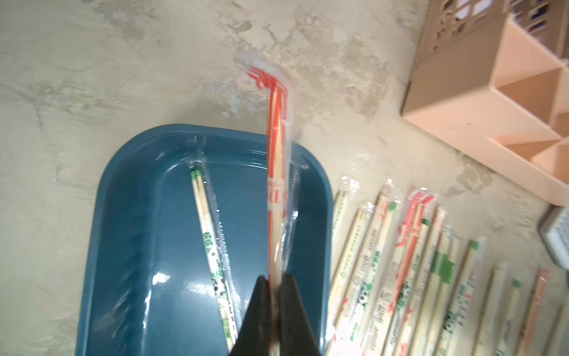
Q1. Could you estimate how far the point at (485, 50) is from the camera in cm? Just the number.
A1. 18

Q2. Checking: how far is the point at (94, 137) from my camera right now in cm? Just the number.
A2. 18

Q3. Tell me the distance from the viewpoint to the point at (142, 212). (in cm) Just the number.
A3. 18

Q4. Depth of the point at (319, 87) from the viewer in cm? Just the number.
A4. 23

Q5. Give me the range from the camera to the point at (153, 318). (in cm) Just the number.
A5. 18

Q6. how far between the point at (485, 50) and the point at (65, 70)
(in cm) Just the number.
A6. 38

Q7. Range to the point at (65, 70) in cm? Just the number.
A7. 18

